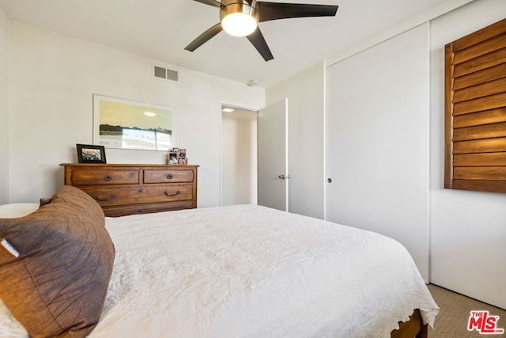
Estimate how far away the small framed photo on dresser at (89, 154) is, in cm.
244.9
